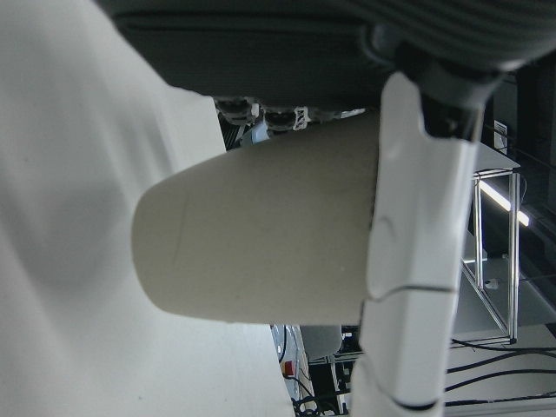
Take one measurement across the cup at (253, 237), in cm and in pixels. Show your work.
Actual span ≈ 5.7 cm
Edge pixels: (252, 322), (256, 144)
Span in the image = √((256 − 252)² + (322 − 144)²) = 178 px
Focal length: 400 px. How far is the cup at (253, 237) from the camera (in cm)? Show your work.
Distance from the camera = focal length × actual span ÷ span in the image = 400 × 5.7 ÷ 178 = 12.8 cm
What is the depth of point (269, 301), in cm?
11.9
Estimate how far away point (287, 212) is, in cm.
11.3
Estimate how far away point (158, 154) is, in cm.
28.2
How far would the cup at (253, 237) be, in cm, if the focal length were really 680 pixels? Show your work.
Distance from the camera = focal length × actual span ÷ span in the image = 680 × 5.7 ÷ 178 = 21.8 cm
